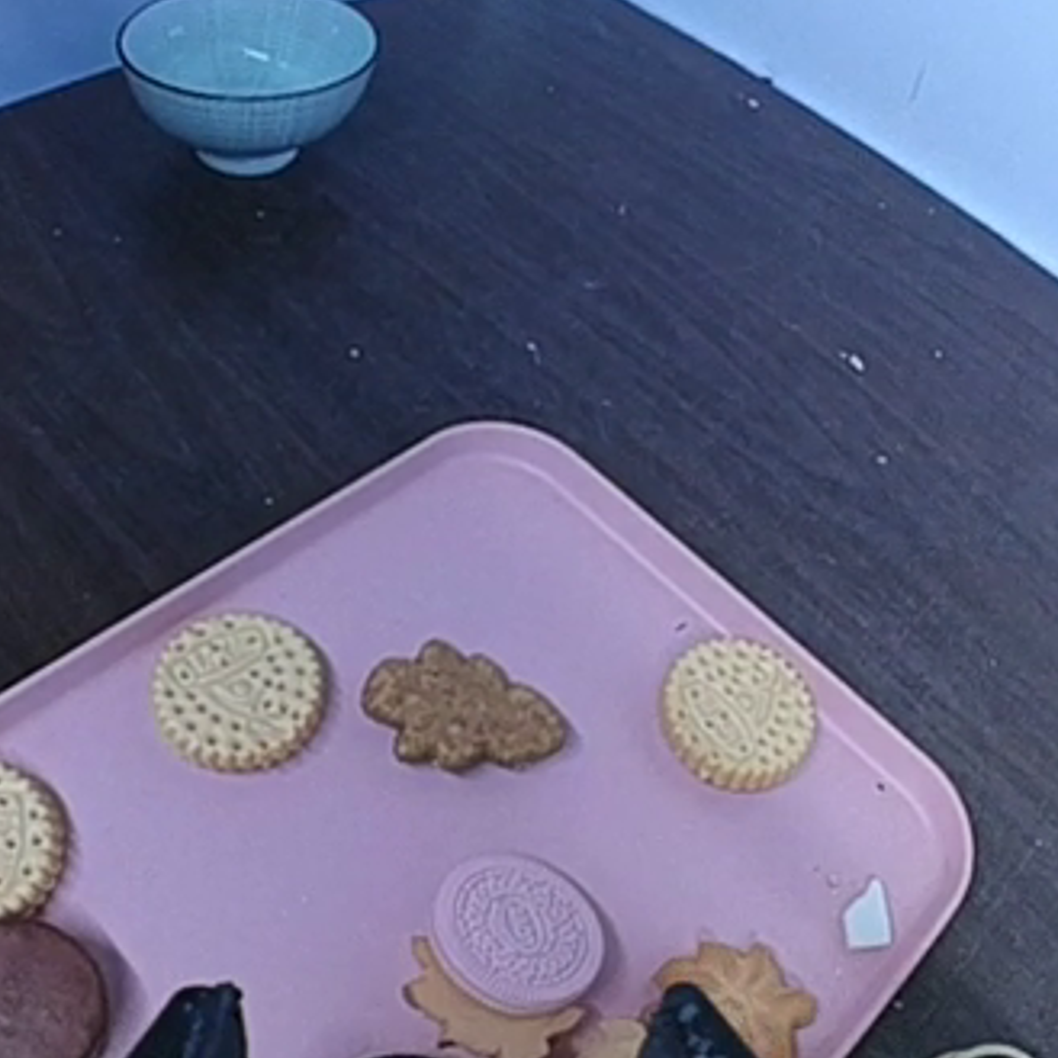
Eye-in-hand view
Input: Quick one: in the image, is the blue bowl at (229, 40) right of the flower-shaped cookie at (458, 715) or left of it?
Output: left
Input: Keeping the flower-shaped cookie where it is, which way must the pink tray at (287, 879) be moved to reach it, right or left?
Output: right
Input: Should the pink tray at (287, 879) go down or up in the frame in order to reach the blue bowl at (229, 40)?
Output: up
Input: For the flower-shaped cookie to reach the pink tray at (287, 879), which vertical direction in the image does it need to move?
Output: down
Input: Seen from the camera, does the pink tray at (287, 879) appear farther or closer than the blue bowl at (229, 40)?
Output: closer
